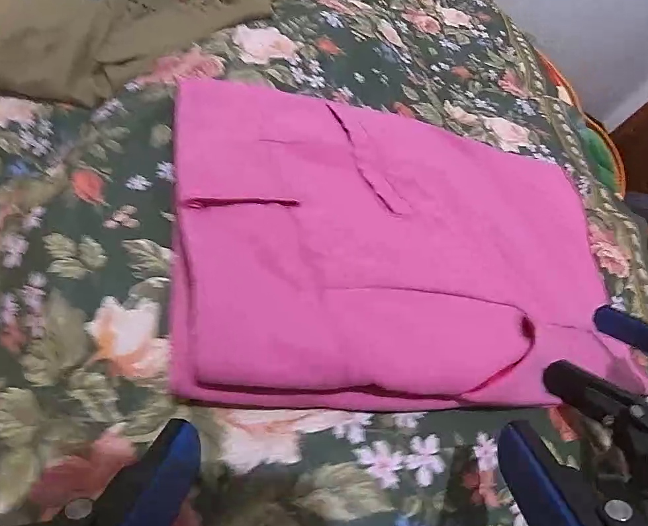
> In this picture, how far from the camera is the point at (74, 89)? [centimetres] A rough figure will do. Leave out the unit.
30
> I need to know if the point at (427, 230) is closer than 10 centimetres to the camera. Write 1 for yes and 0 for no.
0
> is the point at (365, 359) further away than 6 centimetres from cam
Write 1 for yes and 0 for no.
1
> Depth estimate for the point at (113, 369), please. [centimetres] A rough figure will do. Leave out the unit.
12
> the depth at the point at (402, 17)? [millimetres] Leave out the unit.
458
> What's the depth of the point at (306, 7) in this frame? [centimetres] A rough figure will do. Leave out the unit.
34
